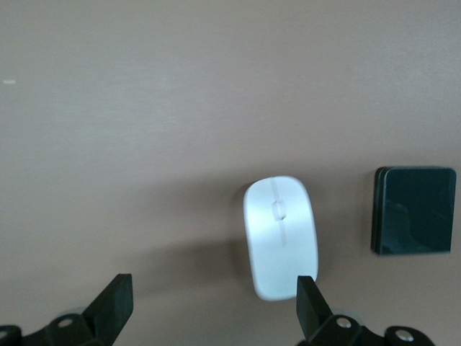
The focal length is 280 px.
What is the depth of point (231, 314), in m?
0.257
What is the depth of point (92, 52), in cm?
22.0
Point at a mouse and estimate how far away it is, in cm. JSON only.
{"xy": [281, 238], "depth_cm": 22.4}
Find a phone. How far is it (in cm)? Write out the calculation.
Location: (413, 210)
Opposite edges: (412, 254), (415, 167)
Size in the image = sqrt((415 - 412)^2 + (254 - 167)^2) = 87 px
Real size: about 8.1 cm
Depth = focal length * real size / size in the image = 280 * 8.1 / 87 = 26.1 cm
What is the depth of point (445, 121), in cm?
26.1
